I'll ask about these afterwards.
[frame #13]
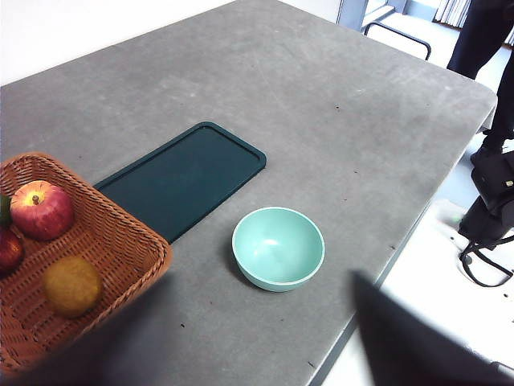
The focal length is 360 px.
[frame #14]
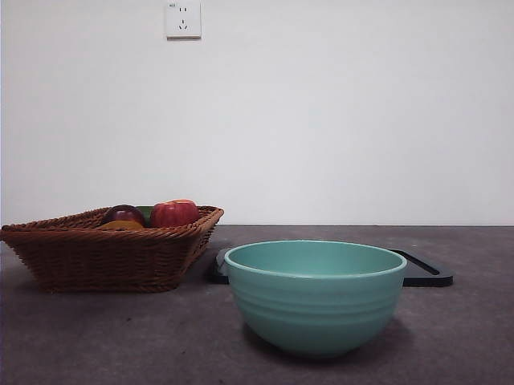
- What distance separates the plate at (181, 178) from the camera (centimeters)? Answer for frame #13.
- Approx. 61 centimeters.
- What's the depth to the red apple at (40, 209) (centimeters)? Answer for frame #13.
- Approx. 45 centimeters.
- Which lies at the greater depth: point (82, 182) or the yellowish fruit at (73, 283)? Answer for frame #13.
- Point (82, 182).
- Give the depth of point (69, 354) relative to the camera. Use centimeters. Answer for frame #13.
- Approx. 8 centimeters.
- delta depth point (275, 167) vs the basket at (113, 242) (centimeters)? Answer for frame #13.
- Approx. 16 centimeters.
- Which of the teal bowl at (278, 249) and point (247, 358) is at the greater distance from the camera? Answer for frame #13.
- The teal bowl at (278, 249).
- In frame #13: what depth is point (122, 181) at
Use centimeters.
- Approx. 59 centimeters.
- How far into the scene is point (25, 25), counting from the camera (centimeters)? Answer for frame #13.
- Approx. 72 centimeters.
